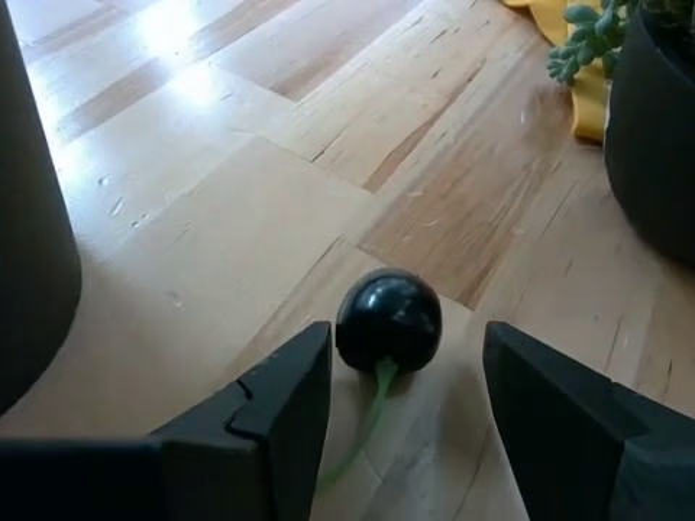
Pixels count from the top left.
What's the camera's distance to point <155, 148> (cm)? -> 15.4
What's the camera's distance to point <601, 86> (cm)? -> 17.8
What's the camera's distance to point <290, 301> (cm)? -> 12.4
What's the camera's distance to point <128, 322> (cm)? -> 11.8
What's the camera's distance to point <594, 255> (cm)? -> 14.0
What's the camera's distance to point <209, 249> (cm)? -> 13.2
